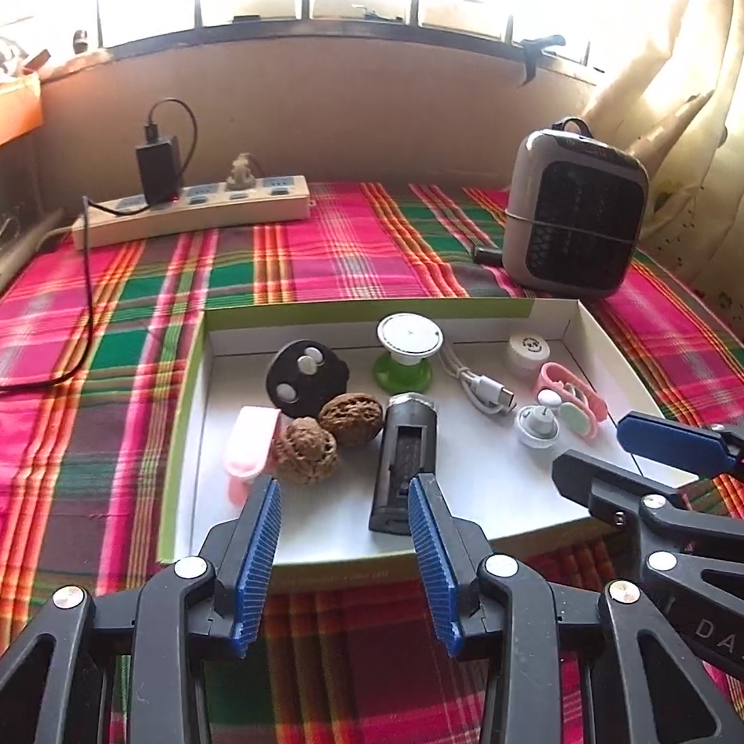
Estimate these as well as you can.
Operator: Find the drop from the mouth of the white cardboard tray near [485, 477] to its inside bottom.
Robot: 3.4 cm
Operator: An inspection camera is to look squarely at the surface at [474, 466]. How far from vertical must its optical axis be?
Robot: 1 deg
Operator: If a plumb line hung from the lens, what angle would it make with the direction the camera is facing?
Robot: 47 deg
